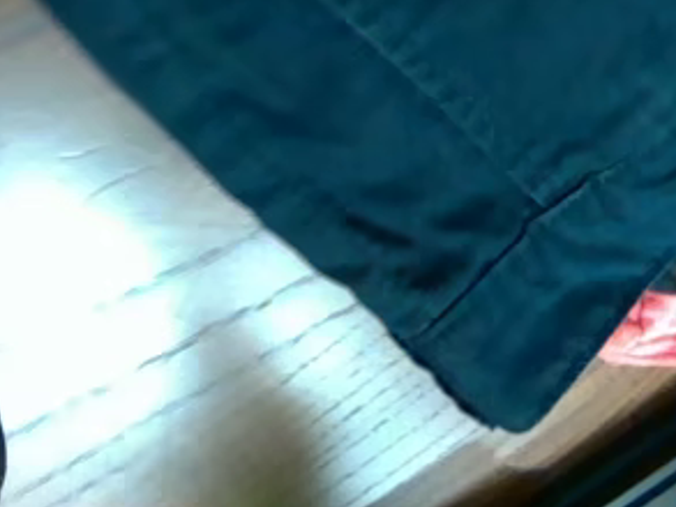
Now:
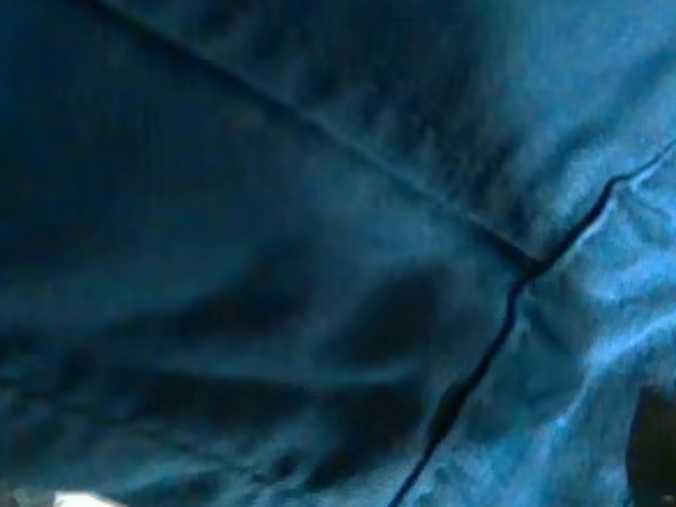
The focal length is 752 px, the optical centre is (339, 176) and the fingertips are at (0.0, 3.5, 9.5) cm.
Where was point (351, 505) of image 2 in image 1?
[427, 303]
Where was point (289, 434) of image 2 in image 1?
[404, 256]
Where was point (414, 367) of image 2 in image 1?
[469, 244]
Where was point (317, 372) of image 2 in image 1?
[422, 232]
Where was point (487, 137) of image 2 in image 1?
[522, 134]
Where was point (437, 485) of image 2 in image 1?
[470, 309]
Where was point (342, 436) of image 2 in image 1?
[429, 266]
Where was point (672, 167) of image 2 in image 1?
[624, 173]
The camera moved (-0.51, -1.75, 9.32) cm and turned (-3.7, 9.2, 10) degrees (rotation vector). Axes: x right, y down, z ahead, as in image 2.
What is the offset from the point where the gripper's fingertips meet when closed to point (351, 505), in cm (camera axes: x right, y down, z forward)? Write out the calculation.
Match in image 1: (427, 303)
Lens distortion: small
Without the rotation = (427, 303) rotated by (3.7, -9.2, -10) degrees = (322, 246)
Disparity in y = 246 - 505 = -259 px
Pixels from centre = 246 - 176 = 70 px
Depth = (focal length * move down - pixels from centre * move ahead) / disparity = (752 * (-1.75) - 70 * 9.32) / (-259) = (-1316 - 652.4) / (-259) = -1968.4 / (-259) = 7.6 cm
Right of the camera = (x - centre x) * depth / focal length = (351 - 339) * 7.6 / 752 = 0.1 cm
Down from the camera = (y - centre y) * depth / focal length = (505 - 176) * 7.6 / 752 = 3.3 cm
Offset = (right, down, depth) - fingertips = (0.1, 3.3, 7.6) - (0.0, 3.5, 9.5) = (0.1, -0.2, -1.9) cm
Between the fingers? yes
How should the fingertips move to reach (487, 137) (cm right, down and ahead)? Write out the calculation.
Match in image 1: (522, 134)
Lens distortion: small
Without the rotation = (522, 134) rotated by (3.7, -9.2, -10) degrees = (385, 67)
Disparity in x = 385 - 487 = -102 px
Pixels from centre = 385 - 339 = 46 px
Depth = (focal length * move right - pixels from centre * move ahead) / disparity = (752 * (-0.51) - 46 * 9.32) / (-102) = (-383.52 - 428.72) / (-102) = -812.24 / (-102) = 8.0 cm
Right of the camera = (x - centre x) * depth / focal length = (487 - 339) * 8.0 / 752 = 1.6 cm
Down from the camera = (y - centre y) * depth / focal length = (137 - 176) * 8.0 / 752 = -0.4 cm
Offset = (right, down, depth) - fingertips = (1.6, -0.4, 8.0) - (0.0, 3.5, 9.5) = (1.6, -3.9, -1.5) cm
Between the fingers? no
